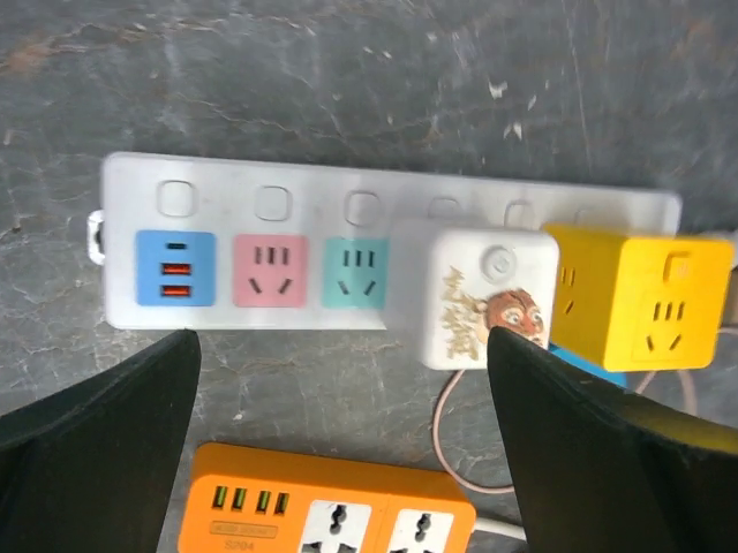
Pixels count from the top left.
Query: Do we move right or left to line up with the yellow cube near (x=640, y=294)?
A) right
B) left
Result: A) right
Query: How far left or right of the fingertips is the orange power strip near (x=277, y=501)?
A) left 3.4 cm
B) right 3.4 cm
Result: A) left 3.4 cm
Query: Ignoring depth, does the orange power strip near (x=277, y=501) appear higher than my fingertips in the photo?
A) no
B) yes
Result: A) no
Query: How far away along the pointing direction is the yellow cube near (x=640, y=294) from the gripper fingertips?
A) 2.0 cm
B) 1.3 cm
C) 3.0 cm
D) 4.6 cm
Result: D) 4.6 cm
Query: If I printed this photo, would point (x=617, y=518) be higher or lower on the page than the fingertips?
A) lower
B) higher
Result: A) lower
